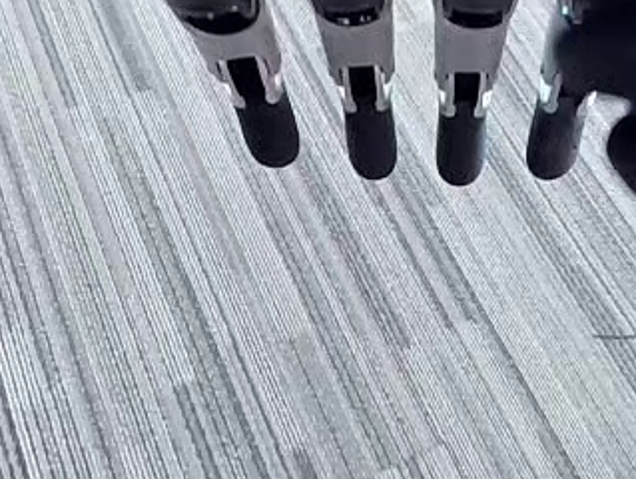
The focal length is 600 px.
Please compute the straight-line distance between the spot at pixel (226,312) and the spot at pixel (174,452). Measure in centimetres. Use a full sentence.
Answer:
The Euclidean distance from the spot at pixel (226,312) to the spot at pixel (174,452) measures 12.7 centimetres.
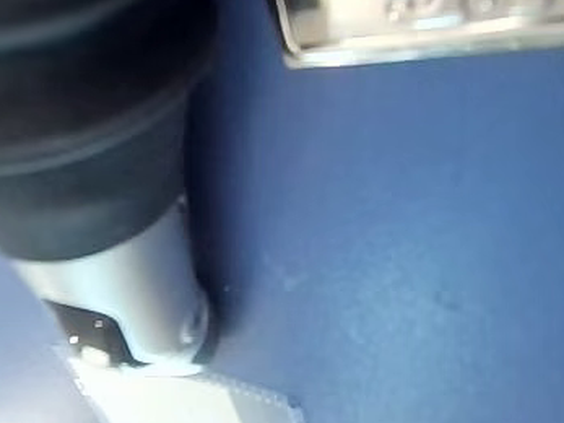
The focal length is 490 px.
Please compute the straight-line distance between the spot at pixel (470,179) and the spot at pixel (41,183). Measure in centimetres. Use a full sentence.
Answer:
The Euclidean distance from the spot at pixel (470,179) to the spot at pixel (41,183) measures 6.8 centimetres.
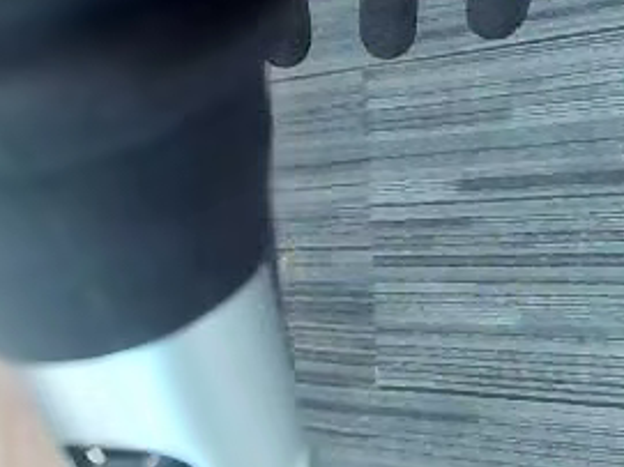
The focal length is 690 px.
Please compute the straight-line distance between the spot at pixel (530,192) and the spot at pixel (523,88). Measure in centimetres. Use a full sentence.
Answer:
The Euclidean distance from the spot at pixel (530,192) to the spot at pixel (523,88) measures 9.2 centimetres.
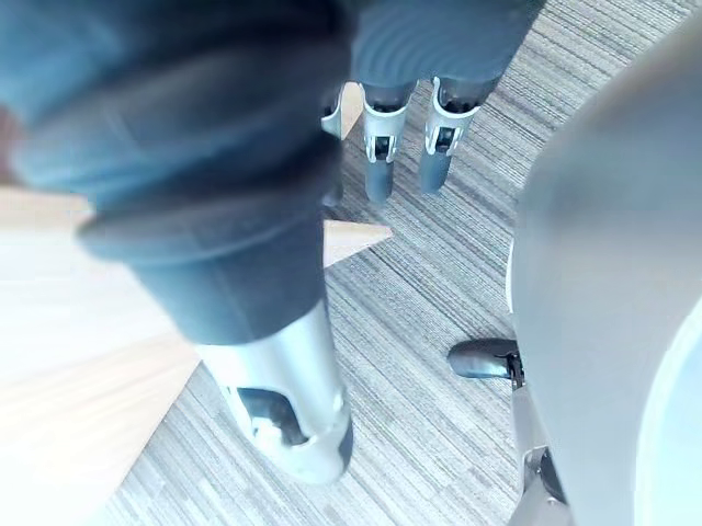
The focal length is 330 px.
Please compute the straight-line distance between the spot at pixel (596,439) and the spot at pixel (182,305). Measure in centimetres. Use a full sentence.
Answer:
The Euclidean distance from the spot at pixel (596,439) to the spot at pixel (182,305) measures 9.1 centimetres.
